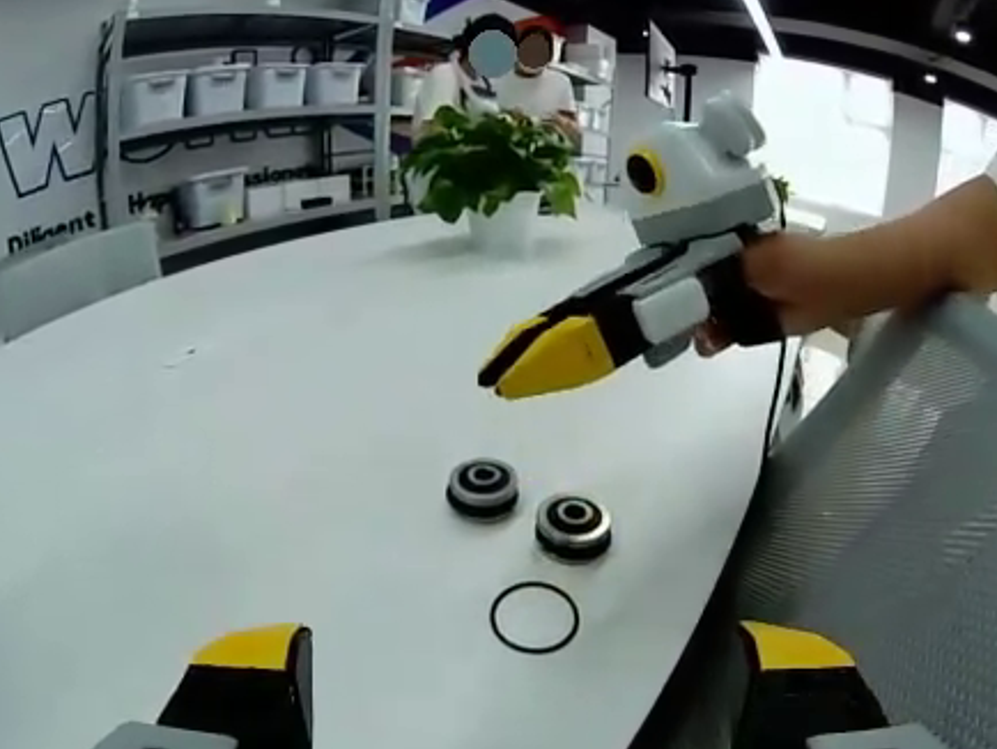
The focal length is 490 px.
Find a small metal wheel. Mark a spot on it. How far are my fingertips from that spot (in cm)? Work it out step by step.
Where the fingertips would meet: pixel (556, 637), depth ≈ 11.6 cm
Small metal wheel: pixel (483, 492), depth ≈ 27.7 cm
Ahead = object depth − fingertip depth = 27.7 − 11.6 = 16.1 cm
Right of the fingertips ≈ -3.8 cm
Down from the fingertips ≈ -1.0 cm
Straight-line distance = √(ahead² + right² + down²) = √(16.1² + (-3.8)² + (-1.0)²) = 16.6 cm
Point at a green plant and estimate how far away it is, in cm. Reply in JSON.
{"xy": [476, 161], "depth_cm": 83.0}
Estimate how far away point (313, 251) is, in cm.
96.4
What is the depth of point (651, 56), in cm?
163.8
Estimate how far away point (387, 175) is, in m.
2.402
